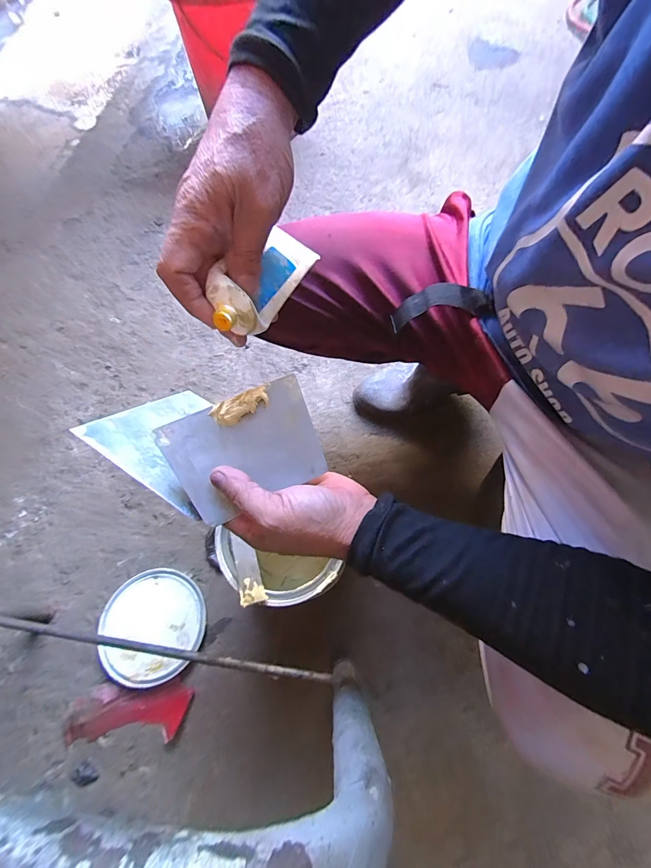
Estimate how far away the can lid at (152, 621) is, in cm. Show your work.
Edges: (152, 568), (152, 688)
Physical size ≈ 17.8 cm
Size in pixels = 688 - 568 = 120 px
Focal length ≈ 360 px
Distance = focal length × physical size / size in pixels = 360 × 17.8 / 120 = 53.4 cm
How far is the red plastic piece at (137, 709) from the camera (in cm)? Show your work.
Edges: (68, 713), (187, 713)
Physical size ≈ 16.6 cm
Size in pixels = 187 - 68 = 119 px
Distance = focal length × physical size / size in pixels = 360 × 16.6 / 119 = 50.2 cm
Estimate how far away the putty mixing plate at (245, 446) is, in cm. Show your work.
Edges: (177, 481), (312, 422)
Physical size ≈ 11.7 cm
Size in pixels = √((312 - 177)² + (481 - 422)²) = 147 px
Distance = focal length × physical size / size in pixels = 360 × 11.7 / 147 = 28.7 cm
